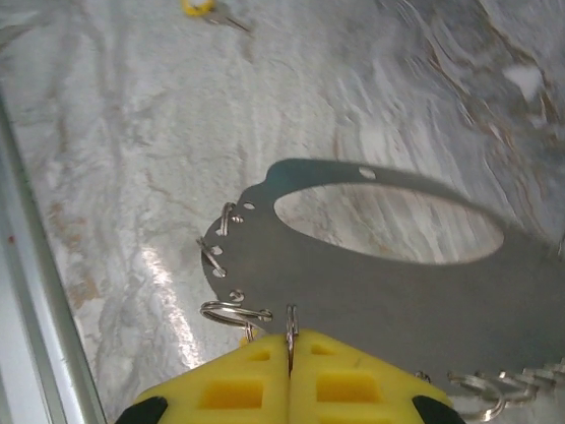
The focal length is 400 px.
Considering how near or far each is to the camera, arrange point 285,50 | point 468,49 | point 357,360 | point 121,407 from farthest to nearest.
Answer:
point 285,50
point 468,49
point 121,407
point 357,360

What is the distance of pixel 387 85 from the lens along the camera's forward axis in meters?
0.234

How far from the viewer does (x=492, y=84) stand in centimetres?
22.2

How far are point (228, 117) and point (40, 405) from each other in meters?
0.195

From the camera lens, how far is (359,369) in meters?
0.072

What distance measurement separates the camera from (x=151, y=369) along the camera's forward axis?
0.695 feet

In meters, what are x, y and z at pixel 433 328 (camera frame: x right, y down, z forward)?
(0.072, 0.055, 0.188)

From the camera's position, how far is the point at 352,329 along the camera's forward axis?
0.190 m

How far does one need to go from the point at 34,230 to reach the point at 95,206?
0.146ft

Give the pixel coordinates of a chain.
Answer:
(527, 379)

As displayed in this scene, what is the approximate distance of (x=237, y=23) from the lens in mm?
266

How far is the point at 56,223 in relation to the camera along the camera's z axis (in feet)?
0.814

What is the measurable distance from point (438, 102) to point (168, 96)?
16.9 centimetres

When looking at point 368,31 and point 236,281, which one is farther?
point 368,31

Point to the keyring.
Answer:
(385, 288)

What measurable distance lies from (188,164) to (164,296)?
7.9cm

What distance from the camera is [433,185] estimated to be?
0.697 ft

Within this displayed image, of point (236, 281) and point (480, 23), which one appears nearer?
point (236, 281)

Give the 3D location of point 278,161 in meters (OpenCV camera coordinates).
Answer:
(-0.002, -0.030, 0.233)
